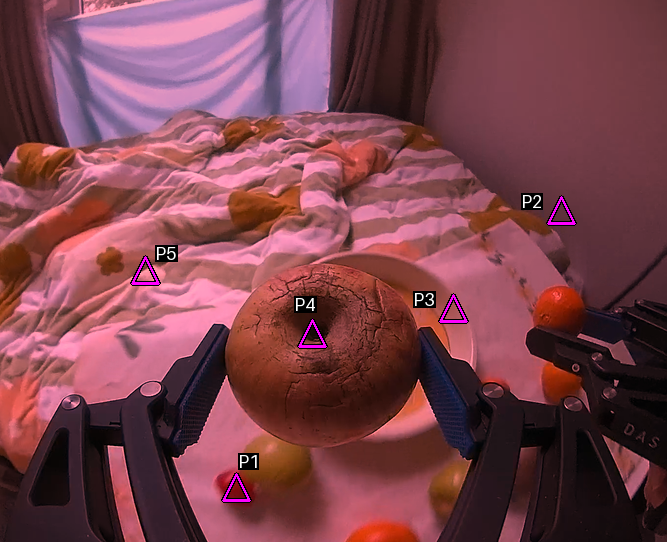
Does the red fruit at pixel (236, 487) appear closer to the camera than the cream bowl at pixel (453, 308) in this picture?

yep

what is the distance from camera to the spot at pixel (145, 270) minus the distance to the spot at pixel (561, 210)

-18.2 cm

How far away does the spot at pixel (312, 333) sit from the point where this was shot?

9.7 cm

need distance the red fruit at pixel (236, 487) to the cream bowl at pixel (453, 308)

26.6 cm

